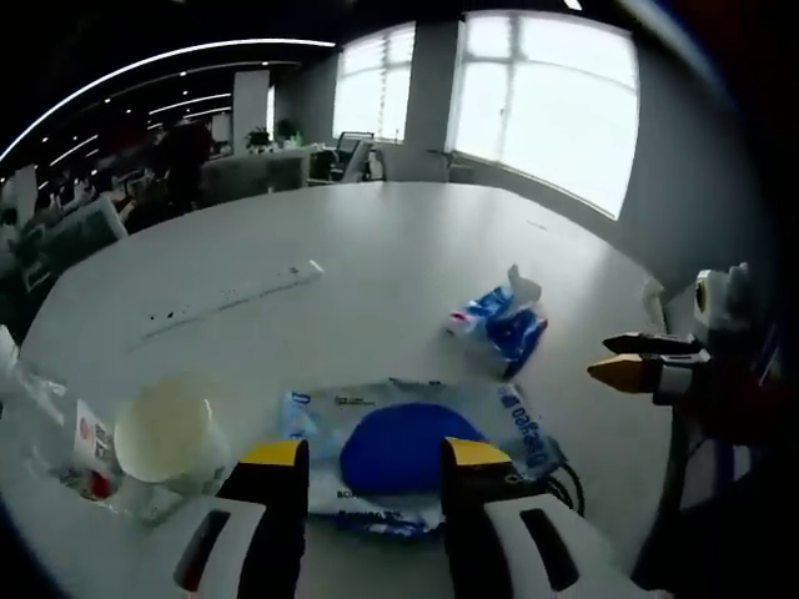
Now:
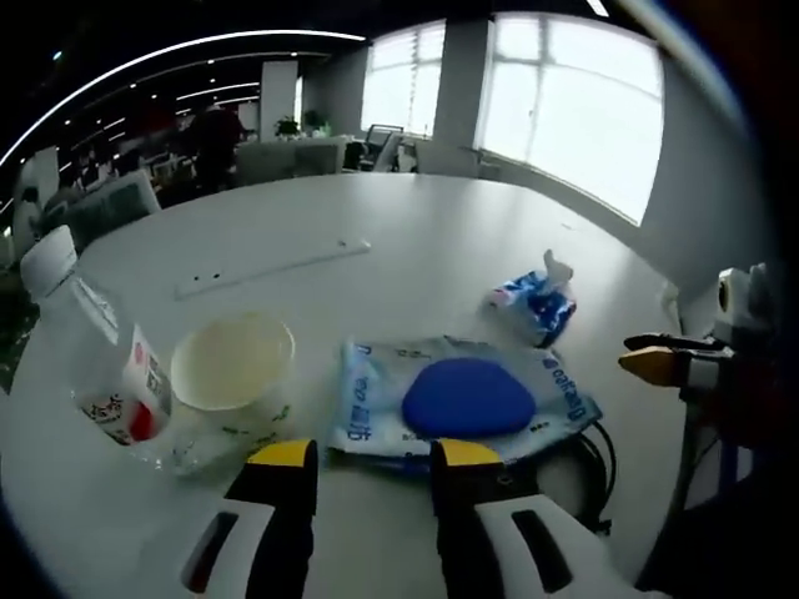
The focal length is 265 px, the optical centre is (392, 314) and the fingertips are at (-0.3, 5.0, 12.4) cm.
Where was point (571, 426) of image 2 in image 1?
[529, 473]
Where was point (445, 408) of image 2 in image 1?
[384, 461]
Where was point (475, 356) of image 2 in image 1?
[423, 400]
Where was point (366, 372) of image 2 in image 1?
[302, 424]
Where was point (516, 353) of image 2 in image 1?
[472, 390]
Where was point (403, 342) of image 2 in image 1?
[345, 388]
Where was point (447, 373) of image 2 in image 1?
[390, 421]
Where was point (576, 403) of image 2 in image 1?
[536, 448]
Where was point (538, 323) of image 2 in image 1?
[500, 353]
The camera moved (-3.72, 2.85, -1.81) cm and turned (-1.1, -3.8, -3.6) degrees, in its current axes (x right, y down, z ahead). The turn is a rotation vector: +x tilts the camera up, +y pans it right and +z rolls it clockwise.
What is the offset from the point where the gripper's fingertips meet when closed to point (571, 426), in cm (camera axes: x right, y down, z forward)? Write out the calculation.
In image 1: (529, 473)
Lens distortion: too large to triangulate
Estimated depth ≈ 15.2 cm
Right of the camera ≈ 13.4 cm
Down from the camera ≈ 8.4 cm
From the fingertips = (right, down, depth) - fingertips = (13.4, 8.4, 15.2) - (-0.3, 5.0, 12.4) = (13.7, 3.4, 2.8) cm
Between the fingers? no
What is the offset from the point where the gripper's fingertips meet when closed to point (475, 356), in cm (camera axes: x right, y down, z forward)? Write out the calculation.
In image 1: (423, 400)
Lens distortion: small
With the camera's turn undone = (423, 400) rotated by (1.1, 3.8, 3.6) degrees = (435, 398)
Disparity in y = 398 - 356 = 42 px
Pixels from centre = 398 - 314 = 84 px
Depth = (focal length * move down - pixels from centre * move ahead) / disparity = (265 * 2.85 - 84 * (-1.81)) / 42 = (755.25 - (-152.04)) / 42 = 907.29 / 42 = 21.6 cm
Right of the camera ≈ 7.0 cm
Down from the camera ≈ 3.6 cm
From the fingertips = (right, down, depth) - fingertips = (7.0, 3.6, 21.6) - (-0.3, 5.0, 12.4) = (7.3, -1.4, 9.2) cm
Between the fingers? no
